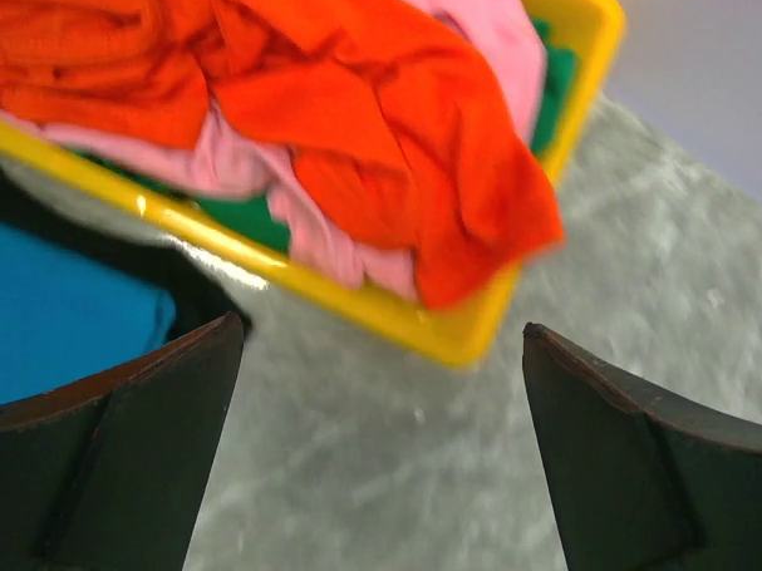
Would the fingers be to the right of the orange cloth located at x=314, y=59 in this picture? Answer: yes
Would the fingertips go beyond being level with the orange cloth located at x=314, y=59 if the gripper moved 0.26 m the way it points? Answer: yes
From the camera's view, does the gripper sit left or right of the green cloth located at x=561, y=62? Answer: left
